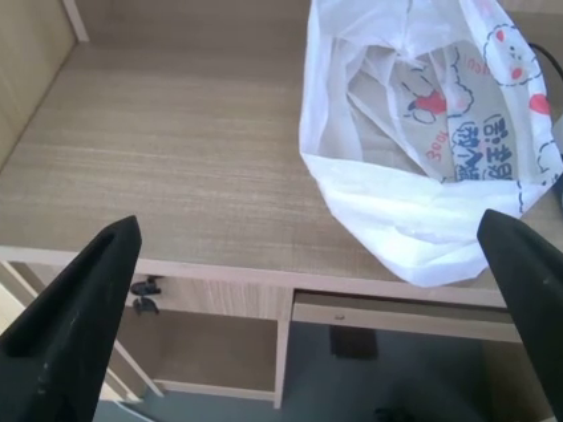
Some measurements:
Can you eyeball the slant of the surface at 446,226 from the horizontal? 64°
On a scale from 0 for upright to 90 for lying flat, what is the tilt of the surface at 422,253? 48°
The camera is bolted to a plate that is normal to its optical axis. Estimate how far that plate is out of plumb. 52°
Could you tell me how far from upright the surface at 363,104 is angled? 87°
